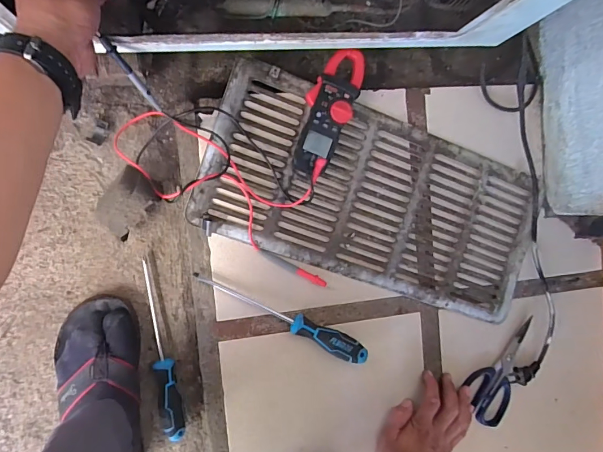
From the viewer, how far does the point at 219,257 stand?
1.697 ft

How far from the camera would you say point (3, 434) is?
1.672ft

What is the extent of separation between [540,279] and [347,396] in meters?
0.340

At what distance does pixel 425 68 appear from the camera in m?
0.621

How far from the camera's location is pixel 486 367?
61.1 cm

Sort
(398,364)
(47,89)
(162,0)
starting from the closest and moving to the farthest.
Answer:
(47,89) < (162,0) < (398,364)

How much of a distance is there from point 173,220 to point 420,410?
1.445 feet

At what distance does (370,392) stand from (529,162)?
16.51 inches

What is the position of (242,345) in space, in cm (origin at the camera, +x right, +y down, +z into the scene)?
(-8.0, 16.3, 52.9)

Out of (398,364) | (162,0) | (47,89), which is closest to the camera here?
(47,89)

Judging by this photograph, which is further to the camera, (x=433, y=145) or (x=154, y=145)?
(x=433, y=145)

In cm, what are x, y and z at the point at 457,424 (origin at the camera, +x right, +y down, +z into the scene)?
(22.2, 28.3, 56.2)

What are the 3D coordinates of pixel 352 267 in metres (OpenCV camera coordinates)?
(0.072, 0.059, 0.557)

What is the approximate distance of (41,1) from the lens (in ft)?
1.036

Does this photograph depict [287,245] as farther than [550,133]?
No

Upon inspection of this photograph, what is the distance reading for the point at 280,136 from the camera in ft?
1.728

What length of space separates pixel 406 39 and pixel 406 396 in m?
0.494

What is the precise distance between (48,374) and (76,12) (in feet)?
1.491

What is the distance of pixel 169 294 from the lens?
543 millimetres

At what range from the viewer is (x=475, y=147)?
0.605 meters

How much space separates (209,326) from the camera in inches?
20.33

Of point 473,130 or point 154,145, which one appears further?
point 473,130

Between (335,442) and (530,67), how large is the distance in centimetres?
64.2
